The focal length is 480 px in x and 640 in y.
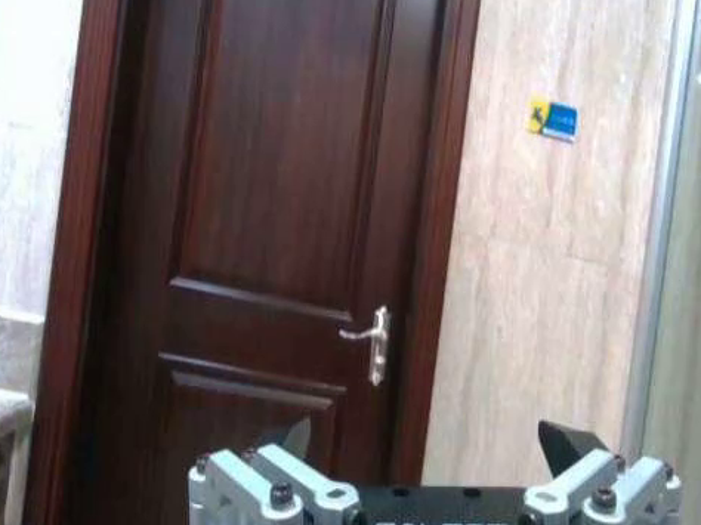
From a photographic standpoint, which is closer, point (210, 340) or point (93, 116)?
point (93, 116)

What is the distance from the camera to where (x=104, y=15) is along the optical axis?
1035mm

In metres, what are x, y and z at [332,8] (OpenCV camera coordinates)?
(-0.041, -0.465, 1.184)

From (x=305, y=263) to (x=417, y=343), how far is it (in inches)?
12.23

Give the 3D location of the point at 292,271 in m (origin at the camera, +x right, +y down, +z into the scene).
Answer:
(-0.136, 0.016, 1.174)

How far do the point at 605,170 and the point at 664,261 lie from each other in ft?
0.719

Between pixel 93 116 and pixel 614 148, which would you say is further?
pixel 614 148

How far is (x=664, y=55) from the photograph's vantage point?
113.2 centimetres

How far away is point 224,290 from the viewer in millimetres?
1162

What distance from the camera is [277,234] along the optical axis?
3.851ft

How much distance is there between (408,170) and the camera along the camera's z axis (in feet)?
3.902

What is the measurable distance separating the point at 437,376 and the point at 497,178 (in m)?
0.377

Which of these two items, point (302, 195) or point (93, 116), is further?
point (302, 195)

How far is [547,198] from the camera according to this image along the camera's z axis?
1110 millimetres

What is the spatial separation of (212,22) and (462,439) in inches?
36.89

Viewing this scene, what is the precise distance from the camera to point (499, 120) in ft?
3.630

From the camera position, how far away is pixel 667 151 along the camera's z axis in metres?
1.102

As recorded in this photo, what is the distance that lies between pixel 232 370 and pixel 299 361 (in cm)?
15.5

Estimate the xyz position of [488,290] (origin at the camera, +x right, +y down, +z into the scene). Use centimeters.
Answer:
(32.7, 4.9, 109.8)

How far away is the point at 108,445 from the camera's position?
3.749 ft

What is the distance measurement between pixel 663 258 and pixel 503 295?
406 mm
